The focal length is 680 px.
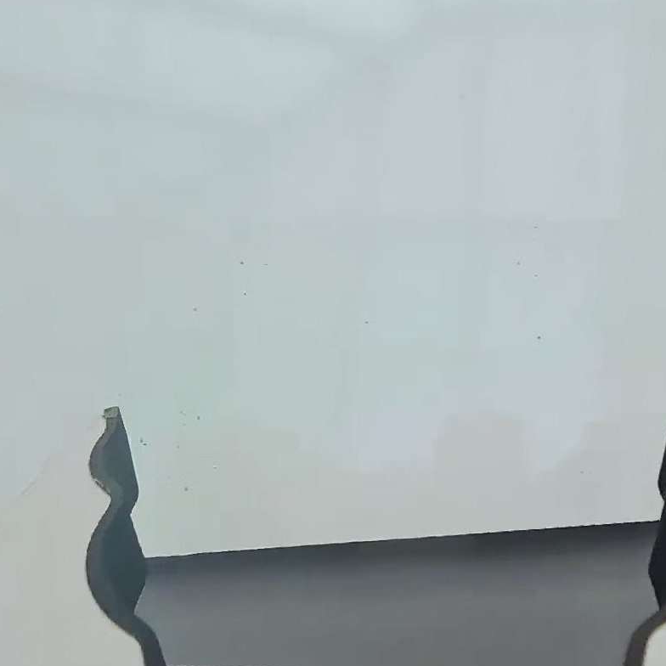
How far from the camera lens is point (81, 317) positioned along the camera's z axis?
196 millimetres

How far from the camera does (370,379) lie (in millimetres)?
176

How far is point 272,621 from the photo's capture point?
17.7 cm

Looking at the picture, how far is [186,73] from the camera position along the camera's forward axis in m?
0.20

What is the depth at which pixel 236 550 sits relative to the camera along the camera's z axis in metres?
0.18

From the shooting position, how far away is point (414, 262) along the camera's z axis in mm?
179

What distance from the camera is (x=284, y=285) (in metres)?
0.18

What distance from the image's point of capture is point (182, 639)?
0.18 meters
